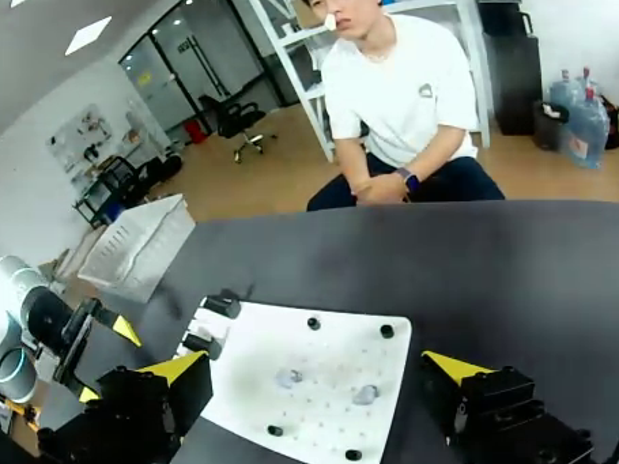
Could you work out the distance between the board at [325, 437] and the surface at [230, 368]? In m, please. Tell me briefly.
Around 0.14 meters, point to point.
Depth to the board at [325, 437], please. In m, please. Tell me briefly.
Approximately 0.21 meters.
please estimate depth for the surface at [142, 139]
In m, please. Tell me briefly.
Estimated at 3.93 meters.
